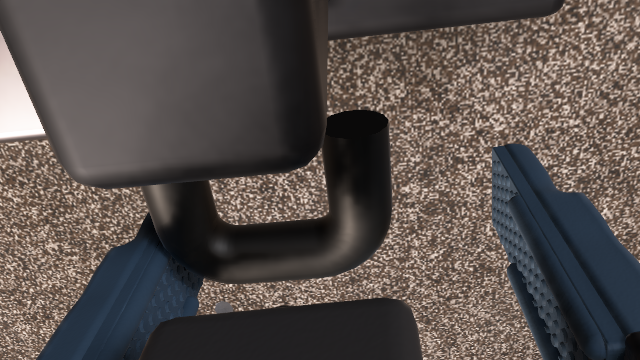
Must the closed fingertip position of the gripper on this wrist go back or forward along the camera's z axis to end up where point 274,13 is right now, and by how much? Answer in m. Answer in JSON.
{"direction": "back", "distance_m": 0.087}

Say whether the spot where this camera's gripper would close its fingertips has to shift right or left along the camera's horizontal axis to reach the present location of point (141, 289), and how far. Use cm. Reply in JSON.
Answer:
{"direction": "left", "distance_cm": 5.0}

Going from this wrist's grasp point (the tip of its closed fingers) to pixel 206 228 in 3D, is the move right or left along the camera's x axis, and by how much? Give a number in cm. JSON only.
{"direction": "left", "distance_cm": 3.5}

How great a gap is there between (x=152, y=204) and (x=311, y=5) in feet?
0.210

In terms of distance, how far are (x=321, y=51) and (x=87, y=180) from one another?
4.9cm

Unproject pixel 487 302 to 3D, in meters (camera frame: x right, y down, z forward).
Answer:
(0.118, 0.086, 0.341)

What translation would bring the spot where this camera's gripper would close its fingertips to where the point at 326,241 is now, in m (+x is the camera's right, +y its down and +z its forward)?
(-0.005, 0.008, -0.037)

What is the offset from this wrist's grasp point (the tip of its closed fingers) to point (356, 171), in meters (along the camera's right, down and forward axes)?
(0.001, -0.010, -0.049)

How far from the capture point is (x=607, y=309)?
87 millimetres

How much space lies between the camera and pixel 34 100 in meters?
0.080

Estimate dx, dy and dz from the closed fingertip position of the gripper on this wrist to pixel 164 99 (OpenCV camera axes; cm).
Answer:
(-3.2, -2.1, -8.1)

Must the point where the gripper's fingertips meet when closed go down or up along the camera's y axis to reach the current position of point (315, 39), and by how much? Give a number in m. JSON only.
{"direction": "up", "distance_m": 0.031}

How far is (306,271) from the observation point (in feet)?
0.405

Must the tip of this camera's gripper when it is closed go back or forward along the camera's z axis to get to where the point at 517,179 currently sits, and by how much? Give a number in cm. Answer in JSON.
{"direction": "back", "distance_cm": 3.1}

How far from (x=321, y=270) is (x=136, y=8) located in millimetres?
76

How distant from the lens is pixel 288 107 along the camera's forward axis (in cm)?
7.8

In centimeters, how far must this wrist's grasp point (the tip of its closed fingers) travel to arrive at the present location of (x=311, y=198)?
14.2

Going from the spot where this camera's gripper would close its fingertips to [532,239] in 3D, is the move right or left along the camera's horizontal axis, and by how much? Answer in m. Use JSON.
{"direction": "right", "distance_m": 0.040}

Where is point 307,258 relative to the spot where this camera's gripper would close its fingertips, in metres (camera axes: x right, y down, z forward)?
(-0.010, 0.012, -0.036)

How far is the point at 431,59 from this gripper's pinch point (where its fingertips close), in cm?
13.0
